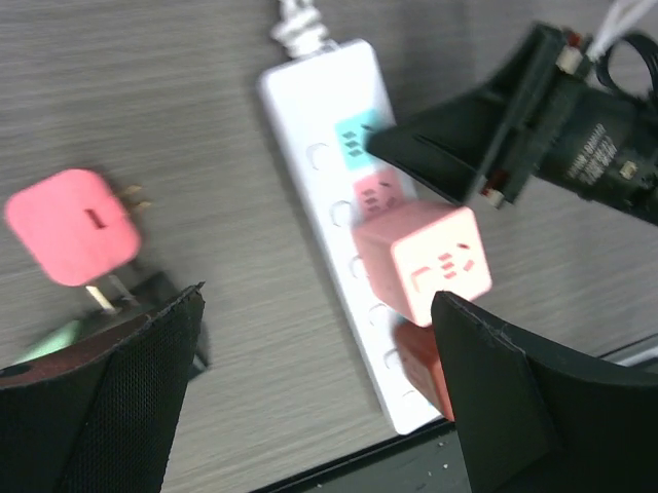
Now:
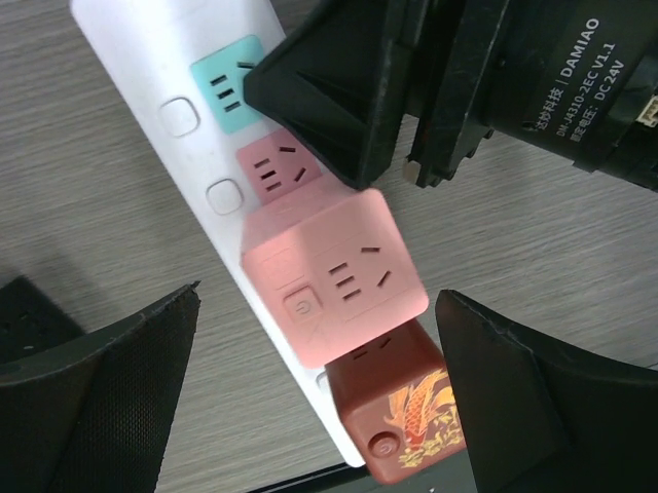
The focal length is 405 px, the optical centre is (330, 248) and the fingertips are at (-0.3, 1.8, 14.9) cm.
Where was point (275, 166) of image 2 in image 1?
[375, 195]
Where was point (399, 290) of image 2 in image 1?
[477, 273]
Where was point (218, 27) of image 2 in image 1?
[354, 102]
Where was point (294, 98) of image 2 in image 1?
[414, 151]
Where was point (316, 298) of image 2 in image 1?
[430, 276]
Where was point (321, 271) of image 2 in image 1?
[434, 258]
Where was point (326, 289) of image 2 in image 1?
[436, 270]
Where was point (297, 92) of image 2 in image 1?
[415, 148]
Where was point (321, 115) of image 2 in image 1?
[434, 162]
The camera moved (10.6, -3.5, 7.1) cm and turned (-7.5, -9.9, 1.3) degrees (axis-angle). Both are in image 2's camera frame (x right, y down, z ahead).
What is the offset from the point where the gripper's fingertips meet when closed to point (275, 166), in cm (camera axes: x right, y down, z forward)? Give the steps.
In image 1: (375, 195)
Lens distortion: small
Without the rotation = (375, 195) rotated by (7.5, 9.9, -1.3) degrees = (448, 135)
Parallax in x = 448 - 275 = 173 px
Pixels from centre = 448 - 330 = 118 px
Depth = (focal length * move right - pixels from centre * move ahead) / parallax = (405 * 10.6 - 118 * 7.1) / 173 = (4293 - 837.8) / 173 = 3455.2 / 173 = 20.0 cm
Right of the camera = (x - centre x) * depth / focal length = (275 - 330) * 20.0 / 405 = -2.7 cm
Down from the camera = (y - centre y) * depth / focal length = (166 - 248) * 20.0 / 405 = -4.0 cm
Offset = (right, down, depth) - fingertips = (-2.7, -4.0, 20.0) - (-0.3, 1.8, 14.9) = (-2.4, -5.8, 5.1) cm
Between the fingers? no
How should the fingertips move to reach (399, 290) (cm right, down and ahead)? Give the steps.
In image 1: (477, 273)
Lens distortion: small
Without the rotation = (477, 273) rotated by (7.5, 9.9, -1.3) degrees = (563, 215)
Parallax in x = 563 - 399 = 164 px
Pixels from centre = 563 - 330 = 233 px
Depth = (focal length * move right - pixels from centre * move ahead) / parallax = (405 * 10.6 - 233 * 7.1) / 164 = (4293 - 1654.3) / 164 = 2638.7 / 164 = 16.1 cm
Right of the camera = (x - centre x) * depth / focal length = (399 - 330) * 16.1 / 405 = 2.7 cm
Down from the camera = (y - centre y) * depth / focal length = (290 - 248) * 16.1 / 405 = 1.7 cm
Offset = (right, down, depth) - fingertips = (2.7, 1.7, 16.1) - (-0.3, 1.8, 14.9) = (3.0, -0.1, 1.2) cm
Between the fingers? maybe
